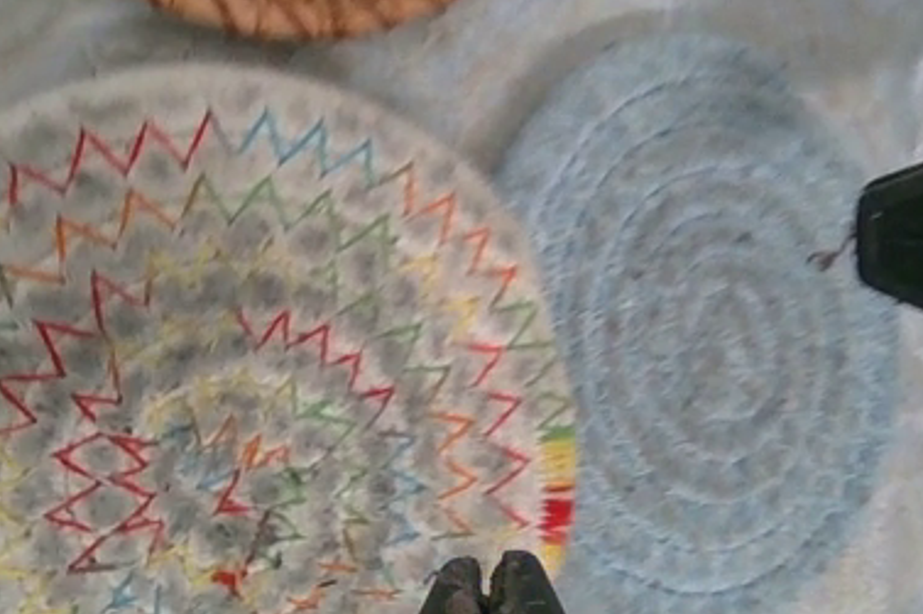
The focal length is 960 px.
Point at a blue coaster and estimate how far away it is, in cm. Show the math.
Location: (698, 321)
Opposite edges: (653, 32), (771, 605)
Size in the image = sqrt((771 - 653)**2 + (605 - 32)**2) = 585 px
True size ~ 10.8 cm
Distance = focal length * true size / size in the image = 960 * 10.8 / 585 = 17.7 cm
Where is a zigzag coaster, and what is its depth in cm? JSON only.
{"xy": [160, 468], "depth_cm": 12.2}
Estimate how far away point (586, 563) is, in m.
0.16
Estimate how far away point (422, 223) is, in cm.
13.8
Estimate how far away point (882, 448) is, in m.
0.20
